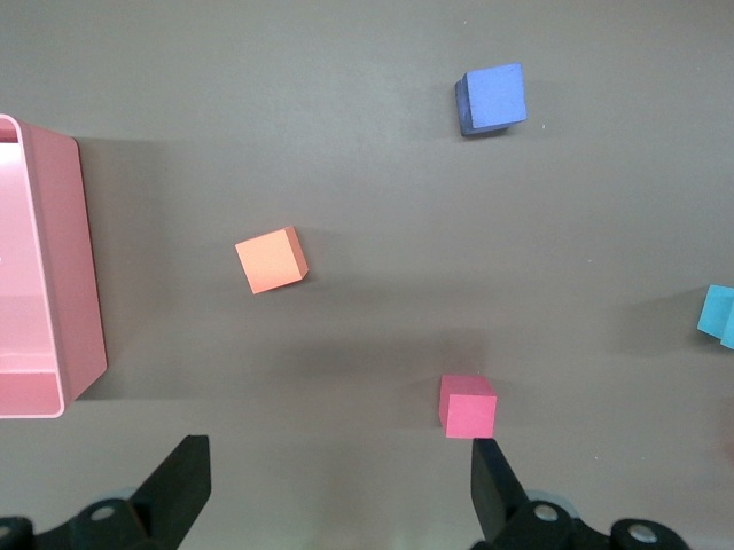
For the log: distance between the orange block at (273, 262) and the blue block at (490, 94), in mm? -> About 296 millimetres apart.
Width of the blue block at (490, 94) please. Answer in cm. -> Looks like 7.1 centimetres.
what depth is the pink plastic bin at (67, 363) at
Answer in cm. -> Roughly 49.2 centimetres from the viewpoint.
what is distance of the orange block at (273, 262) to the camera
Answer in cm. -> The depth is 49.9 centimetres.
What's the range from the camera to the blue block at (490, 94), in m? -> Estimated at 0.466 metres.
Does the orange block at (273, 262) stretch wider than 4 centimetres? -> yes
